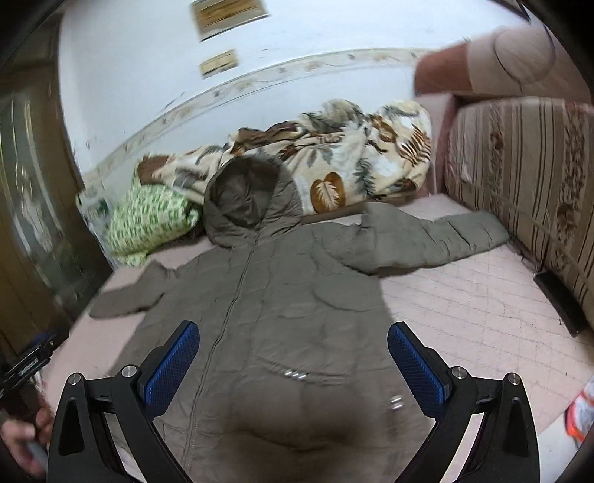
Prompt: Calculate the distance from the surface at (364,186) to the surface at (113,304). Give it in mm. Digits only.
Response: 858

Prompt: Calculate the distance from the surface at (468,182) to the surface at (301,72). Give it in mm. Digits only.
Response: 747

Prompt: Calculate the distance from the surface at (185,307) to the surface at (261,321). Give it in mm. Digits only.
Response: 191

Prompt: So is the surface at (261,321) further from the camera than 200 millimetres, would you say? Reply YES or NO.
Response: YES

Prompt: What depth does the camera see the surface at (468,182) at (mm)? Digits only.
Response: 477

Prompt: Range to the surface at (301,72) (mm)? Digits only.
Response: 711

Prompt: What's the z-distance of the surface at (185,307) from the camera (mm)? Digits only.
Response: 437

